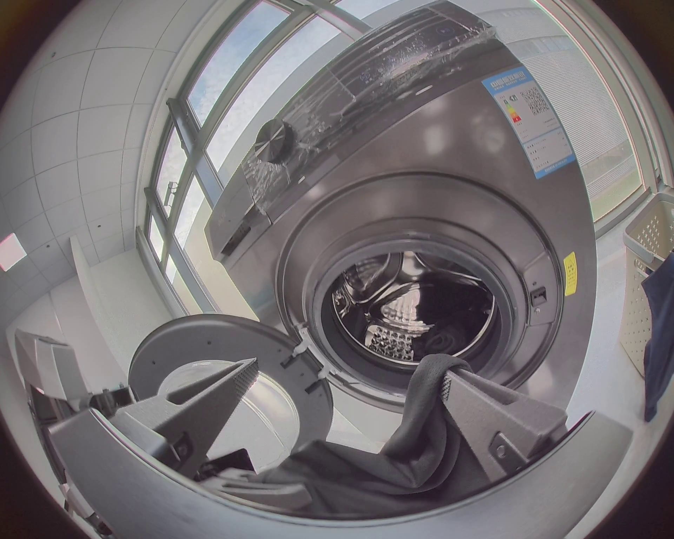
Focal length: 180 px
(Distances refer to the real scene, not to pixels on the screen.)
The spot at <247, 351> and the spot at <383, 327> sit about 46 centimetres from each other.
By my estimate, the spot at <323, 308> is 31 centimetres from the camera.
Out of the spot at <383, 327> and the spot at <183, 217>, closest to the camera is the spot at <383, 327>.
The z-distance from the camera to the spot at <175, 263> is 206 centimetres.
